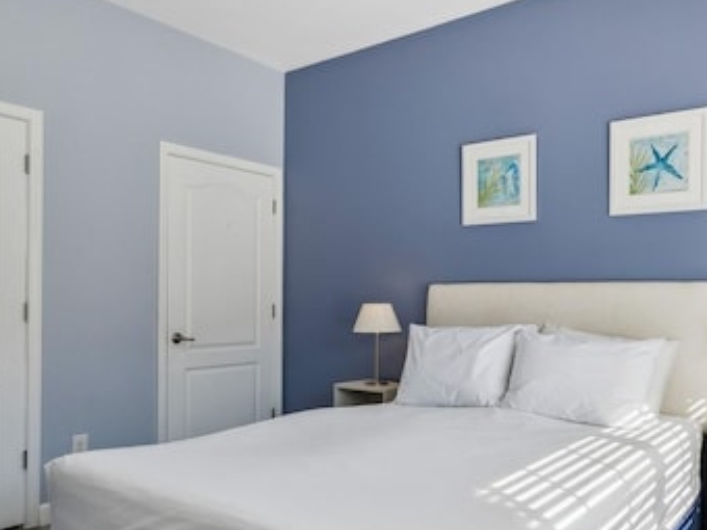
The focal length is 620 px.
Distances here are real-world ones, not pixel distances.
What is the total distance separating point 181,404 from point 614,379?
268 centimetres

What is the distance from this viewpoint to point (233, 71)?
4.39m

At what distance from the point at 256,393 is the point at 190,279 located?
3.14 ft

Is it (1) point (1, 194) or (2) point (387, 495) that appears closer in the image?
(2) point (387, 495)

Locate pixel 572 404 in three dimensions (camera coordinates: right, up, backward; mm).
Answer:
(925, -587, -2486)

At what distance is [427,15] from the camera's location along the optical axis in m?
3.72

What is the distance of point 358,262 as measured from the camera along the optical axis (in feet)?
13.8

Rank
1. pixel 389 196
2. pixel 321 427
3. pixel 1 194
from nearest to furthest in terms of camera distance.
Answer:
pixel 321 427
pixel 1 194
pixel 389 196

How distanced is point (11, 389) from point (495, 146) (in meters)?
2.85

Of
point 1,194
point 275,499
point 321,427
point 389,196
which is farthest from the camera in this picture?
point 389,196

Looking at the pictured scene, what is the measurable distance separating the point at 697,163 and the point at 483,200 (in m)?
1.17

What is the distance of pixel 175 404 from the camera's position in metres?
3.97

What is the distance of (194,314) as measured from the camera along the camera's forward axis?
4.09 meters

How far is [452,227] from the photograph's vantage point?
3.73 meters

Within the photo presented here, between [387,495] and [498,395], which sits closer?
[387,495]

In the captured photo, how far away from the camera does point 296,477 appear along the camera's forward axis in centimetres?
179

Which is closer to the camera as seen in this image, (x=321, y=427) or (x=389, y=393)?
(x=321, y=427)

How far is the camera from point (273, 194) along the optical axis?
460cm

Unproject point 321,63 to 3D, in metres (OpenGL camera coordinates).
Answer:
(-0.20, 1.41, -4.53)

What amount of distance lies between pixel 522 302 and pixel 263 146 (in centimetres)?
228

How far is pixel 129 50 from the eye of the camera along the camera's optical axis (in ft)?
12.6

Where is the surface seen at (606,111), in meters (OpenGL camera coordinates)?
(1.30, 0.79, -3.09)

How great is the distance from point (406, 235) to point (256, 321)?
1269 mm
